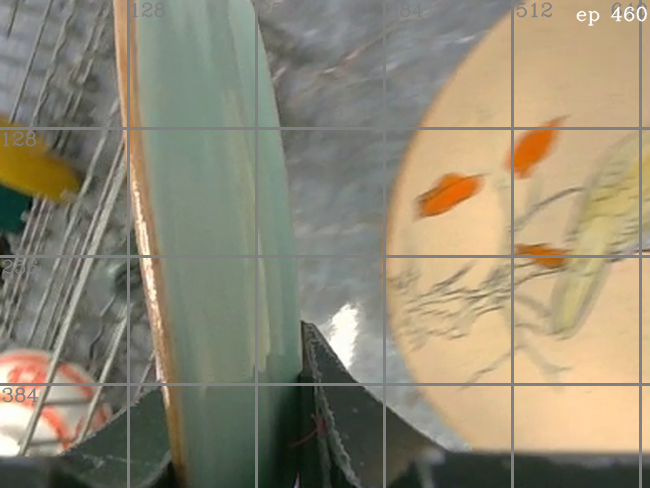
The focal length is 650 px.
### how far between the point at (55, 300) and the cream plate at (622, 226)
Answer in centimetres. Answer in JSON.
{"estimate_cm": 47.5}

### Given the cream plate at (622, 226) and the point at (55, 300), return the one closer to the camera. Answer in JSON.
{"estimate": "cream plate at (622, 226)"}

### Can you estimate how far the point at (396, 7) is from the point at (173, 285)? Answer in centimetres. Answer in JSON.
{"estimate_cm": 30.8}

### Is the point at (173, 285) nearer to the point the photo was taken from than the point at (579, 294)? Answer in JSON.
{"estimate": true}

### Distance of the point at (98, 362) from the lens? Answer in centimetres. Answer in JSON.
{"estimate_cm": 49.8}

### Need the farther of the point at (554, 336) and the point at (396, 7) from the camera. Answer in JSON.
{"estimate": "point at (396, 7)"}

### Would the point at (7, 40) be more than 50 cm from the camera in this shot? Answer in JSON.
{"estimate": true}

